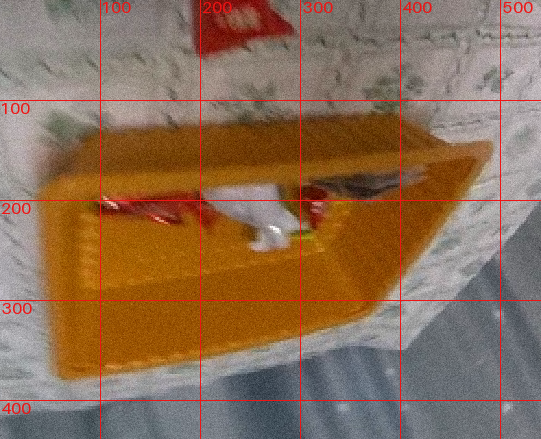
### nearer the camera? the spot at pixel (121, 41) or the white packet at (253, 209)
spot at pixel (121, 41)

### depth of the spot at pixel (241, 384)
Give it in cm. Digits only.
81.2

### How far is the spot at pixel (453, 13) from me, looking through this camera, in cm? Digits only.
29.4

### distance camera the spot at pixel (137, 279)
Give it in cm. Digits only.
39.5

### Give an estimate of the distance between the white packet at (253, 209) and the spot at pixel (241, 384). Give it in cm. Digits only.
55.3

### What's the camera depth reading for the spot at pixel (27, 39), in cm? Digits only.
20.3

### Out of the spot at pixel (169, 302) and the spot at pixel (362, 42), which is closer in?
spot at pixel (362, 42)

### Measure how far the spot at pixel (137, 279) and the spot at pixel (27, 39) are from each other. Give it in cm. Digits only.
22.8

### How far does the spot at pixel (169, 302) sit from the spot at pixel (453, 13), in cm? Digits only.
28.7

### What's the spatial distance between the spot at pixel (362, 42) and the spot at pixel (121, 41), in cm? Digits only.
13.7

